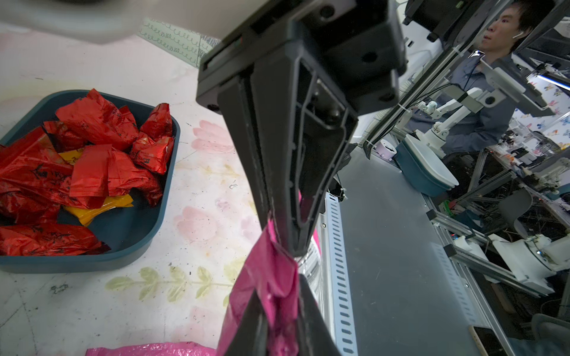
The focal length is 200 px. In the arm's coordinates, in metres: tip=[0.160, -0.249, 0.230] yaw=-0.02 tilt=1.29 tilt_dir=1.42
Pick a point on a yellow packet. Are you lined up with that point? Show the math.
Yellow packet: at (86, 215)
Where the gripper would land if lowered straight down: (207, 349)
Error right in the picture: about -0.176 m
Error up in the picture: about 0.105 m
Picture right, in the arm's axes = (cos(yaw), sin(yaw)) = (cos(-0.02), sin(-0.02)) = (1.000, -0.020)
Picture up, in the arm's axes = (-sin(yaw), cos(yaw)) = (0.020, 1.000)
Move = error right * picture right + error up * picture up = -0.176 * (1.000, -0.020) + 0.105 * (0.020, 1.000) = (-0.174, 0.109) m
New position = tip + move = (0.160, -0.249) + (-0.174, 0.109) = (-0.014, -0.140) m
Distance to move = sqrt((-0.174)^2 + 0.109^2) = 0.205 m
Lined up (within 0.02 m)? 0.205 >= 0.02, so no
